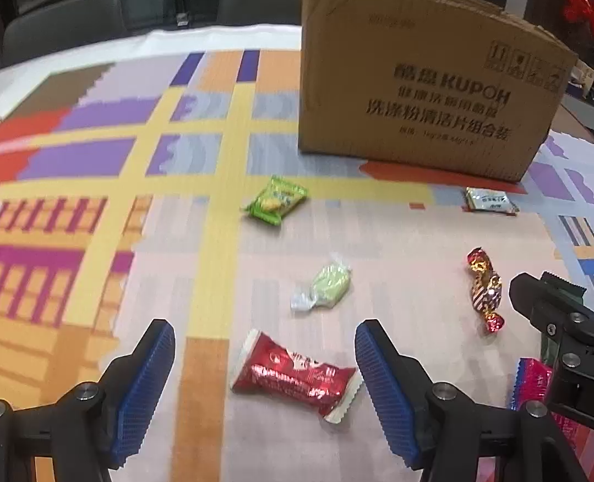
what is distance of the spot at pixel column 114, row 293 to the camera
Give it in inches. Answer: 7.6 in
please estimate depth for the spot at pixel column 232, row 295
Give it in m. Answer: 0.202 m
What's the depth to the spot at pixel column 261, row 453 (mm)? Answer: 145 mm
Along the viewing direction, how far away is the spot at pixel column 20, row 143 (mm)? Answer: 303 mm
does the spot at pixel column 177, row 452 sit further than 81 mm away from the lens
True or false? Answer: true
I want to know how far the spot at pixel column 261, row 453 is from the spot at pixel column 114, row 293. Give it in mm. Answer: 133 mm
